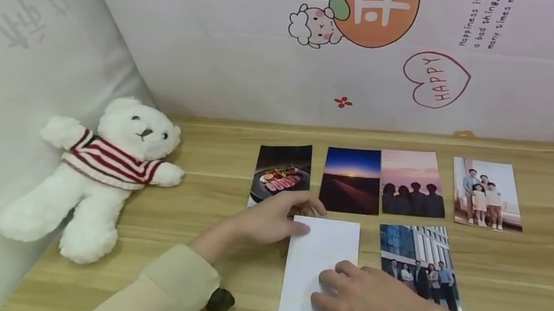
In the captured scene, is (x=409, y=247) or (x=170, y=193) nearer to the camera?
(x=409, y=247)

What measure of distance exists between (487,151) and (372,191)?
257 millimetres

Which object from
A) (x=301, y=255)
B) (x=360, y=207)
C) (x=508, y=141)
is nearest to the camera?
(x=301, y=255)

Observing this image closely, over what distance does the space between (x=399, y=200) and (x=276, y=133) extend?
11.09 inches

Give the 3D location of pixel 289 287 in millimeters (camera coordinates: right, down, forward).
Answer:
(19, 195, 507)

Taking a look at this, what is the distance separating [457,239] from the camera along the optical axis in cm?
52.8

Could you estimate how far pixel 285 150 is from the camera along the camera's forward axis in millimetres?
697

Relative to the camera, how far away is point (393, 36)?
0.511 meters

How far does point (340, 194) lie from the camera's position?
0.607 m

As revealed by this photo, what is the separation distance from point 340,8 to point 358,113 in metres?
0.252

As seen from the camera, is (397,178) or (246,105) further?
(246,105)

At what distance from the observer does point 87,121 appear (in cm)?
63.9

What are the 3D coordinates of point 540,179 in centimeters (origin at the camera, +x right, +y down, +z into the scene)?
(46.3, 5.1, 58.0)

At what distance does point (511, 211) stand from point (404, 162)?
191 millimetres

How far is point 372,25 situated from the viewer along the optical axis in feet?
1.643

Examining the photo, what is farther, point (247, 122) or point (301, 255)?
point (247, 122)

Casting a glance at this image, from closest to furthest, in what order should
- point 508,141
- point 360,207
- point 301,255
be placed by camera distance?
point 301,255 → point 360,207 → point 508,141

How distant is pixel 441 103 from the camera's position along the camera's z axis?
60.2cm

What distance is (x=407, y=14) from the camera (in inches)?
18.63

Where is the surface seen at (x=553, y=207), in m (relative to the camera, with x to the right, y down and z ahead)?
(0.450, 0.097, 0.538)

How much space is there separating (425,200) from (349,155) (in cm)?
16.4

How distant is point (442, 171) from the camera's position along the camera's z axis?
614 mm

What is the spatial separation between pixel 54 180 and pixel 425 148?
61.5 cm
